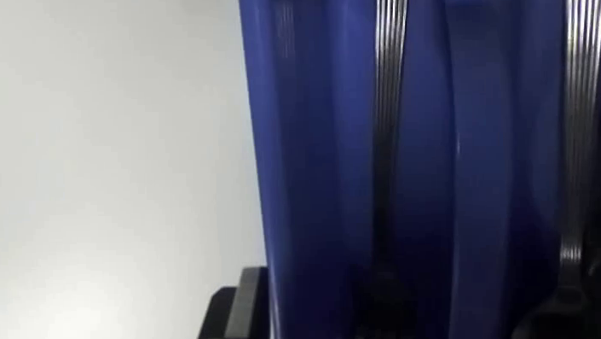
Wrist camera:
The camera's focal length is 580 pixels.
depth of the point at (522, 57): 20.2 centimetres
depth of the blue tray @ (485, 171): 20.8 centimetres
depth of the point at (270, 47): 20.3 centimetres
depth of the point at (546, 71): 20.1 centimetres
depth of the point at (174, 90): 27.1 centimetres
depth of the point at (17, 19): 30.2 centimetres
